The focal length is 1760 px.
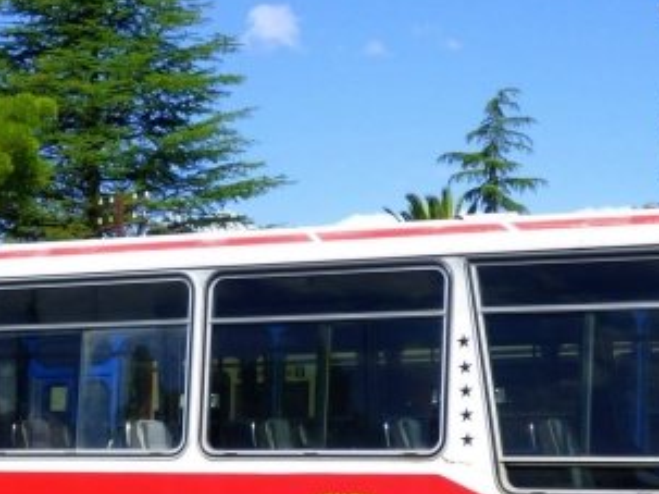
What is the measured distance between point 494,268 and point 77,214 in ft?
82.7

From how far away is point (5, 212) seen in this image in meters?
27.0

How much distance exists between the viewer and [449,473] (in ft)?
31.9

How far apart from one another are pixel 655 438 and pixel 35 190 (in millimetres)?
18661

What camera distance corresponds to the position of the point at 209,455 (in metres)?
10.4

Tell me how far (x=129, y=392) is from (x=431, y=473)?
210cm

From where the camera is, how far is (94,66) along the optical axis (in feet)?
115

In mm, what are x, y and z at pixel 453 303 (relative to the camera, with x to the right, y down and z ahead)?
(700, 321, 9958)

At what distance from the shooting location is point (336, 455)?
1009 centimetres

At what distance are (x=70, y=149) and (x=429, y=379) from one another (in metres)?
25.0

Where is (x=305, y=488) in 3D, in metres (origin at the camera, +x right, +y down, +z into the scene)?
(-0.14, 1.40, 10.12)

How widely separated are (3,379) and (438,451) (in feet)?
9.99

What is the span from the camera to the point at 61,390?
36.1 ft

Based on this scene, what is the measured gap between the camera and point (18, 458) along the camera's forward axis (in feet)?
36.1

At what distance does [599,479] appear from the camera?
9372 millimetres

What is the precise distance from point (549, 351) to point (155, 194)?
26.7 meters

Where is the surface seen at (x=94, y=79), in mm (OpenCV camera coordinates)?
(-4711, -3350, 35313)

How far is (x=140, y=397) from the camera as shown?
10.8 meters
